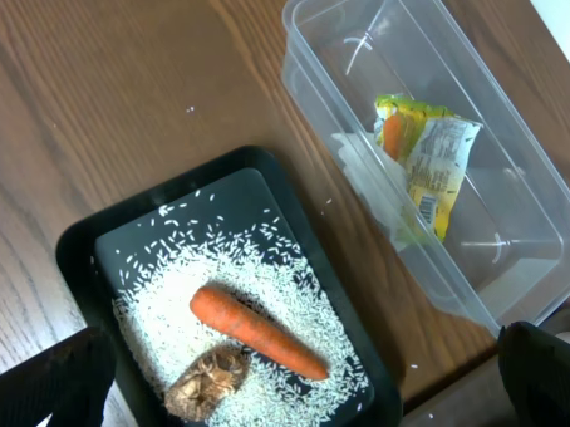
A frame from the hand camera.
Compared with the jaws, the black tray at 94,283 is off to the left.
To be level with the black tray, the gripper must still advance 20.1cm.
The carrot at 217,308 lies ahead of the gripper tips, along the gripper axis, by 18.9cm.
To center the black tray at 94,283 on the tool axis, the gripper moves 17.6cm to the left and 13.7cm down.
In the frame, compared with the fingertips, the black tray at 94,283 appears higher.
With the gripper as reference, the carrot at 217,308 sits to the left.
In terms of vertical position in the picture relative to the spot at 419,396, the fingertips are further up.
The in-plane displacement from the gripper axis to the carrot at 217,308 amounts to 7.3cm to the left and 15.2cm down.
